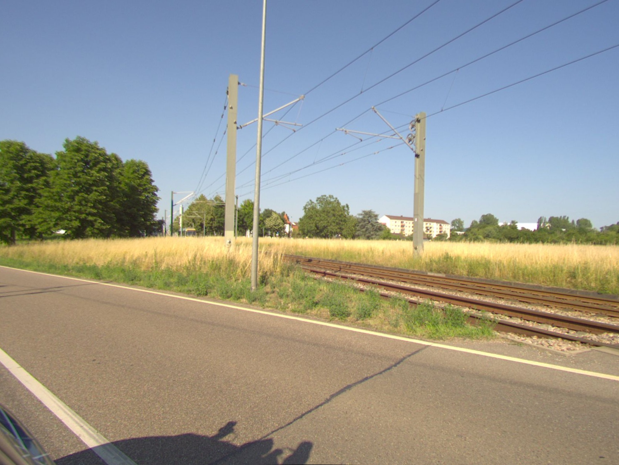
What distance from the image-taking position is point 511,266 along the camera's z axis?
13118mm

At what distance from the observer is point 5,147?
39086 millimetres

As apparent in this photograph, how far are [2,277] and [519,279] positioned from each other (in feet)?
62.0

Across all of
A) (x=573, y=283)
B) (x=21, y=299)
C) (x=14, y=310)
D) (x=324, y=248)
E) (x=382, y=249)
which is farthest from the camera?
(x=324, y=248)

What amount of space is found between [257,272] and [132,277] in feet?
13.5

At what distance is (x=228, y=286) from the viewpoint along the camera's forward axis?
8.93 meters

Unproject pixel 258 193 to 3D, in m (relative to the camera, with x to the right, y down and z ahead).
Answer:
(-1.21, -0.91, 9.22)

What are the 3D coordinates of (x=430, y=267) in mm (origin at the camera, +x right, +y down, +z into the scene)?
(5042, 1436, 15967)

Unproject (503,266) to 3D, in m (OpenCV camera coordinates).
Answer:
(6.72, 1.13, 13.30)

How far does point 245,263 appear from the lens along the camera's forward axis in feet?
37.7

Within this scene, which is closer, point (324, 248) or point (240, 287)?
point (240, 287)

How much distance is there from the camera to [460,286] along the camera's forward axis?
1136 cm

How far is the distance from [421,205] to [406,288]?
8.48 meters

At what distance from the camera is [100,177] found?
125ft

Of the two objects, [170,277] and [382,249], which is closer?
[170,277]

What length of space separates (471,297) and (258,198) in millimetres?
5381

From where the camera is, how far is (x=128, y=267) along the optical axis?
1528 cm

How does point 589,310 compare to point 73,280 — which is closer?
point 589,310

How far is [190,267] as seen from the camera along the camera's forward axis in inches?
516

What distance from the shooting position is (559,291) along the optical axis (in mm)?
10186

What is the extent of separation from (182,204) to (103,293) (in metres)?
45.3

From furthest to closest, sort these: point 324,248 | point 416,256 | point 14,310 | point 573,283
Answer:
point 324,248, point 416,256, point 573,283, point 14,310

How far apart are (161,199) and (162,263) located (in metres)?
34.5
